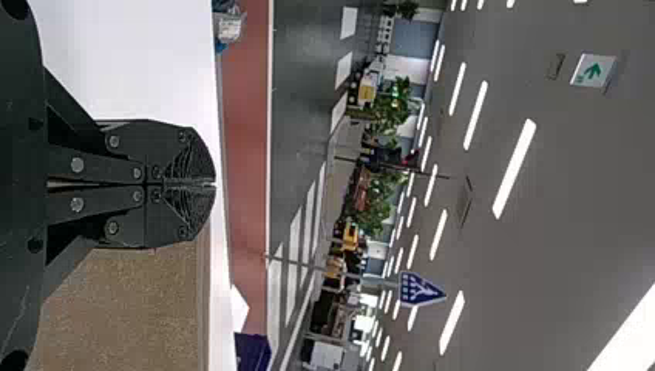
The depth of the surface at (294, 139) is 4.33 meters.
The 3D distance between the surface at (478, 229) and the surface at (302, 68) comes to 3.41 meters.
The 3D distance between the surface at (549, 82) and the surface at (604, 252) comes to 2.08 meters.
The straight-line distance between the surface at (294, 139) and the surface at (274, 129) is 0.84 meters.
